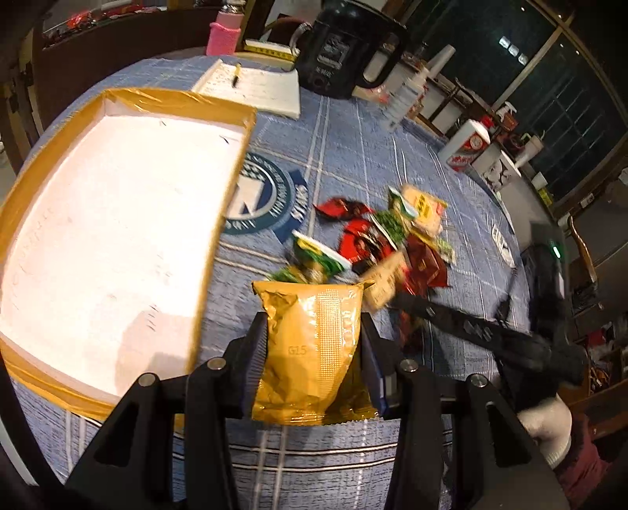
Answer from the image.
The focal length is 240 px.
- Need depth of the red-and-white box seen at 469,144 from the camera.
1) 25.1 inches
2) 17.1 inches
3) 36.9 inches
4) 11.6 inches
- 2
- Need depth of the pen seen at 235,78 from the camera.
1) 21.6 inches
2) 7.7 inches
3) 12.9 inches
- 3
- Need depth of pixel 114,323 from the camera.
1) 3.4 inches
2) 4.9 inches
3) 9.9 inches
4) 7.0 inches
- 2
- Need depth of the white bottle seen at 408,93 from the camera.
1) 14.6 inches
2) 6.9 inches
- 1
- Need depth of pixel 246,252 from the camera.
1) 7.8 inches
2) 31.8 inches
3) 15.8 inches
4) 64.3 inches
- 1
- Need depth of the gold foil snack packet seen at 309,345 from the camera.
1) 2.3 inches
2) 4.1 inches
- 2
